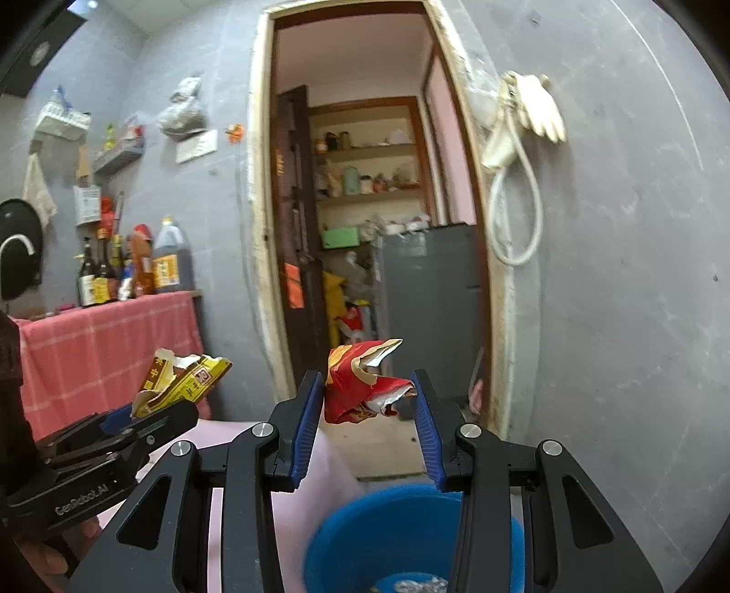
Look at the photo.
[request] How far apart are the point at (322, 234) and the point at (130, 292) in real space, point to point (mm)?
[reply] It comes to 1359 mm.
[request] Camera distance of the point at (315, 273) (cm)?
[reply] 159 cm from the camera.
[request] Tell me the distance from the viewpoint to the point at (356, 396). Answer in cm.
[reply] The camera is 10 cm from the point at (356, 396).
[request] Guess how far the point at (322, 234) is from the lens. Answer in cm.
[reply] 186 cm, roughly.
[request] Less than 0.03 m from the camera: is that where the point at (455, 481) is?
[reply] no
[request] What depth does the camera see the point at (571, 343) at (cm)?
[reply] Close to 58 cm.
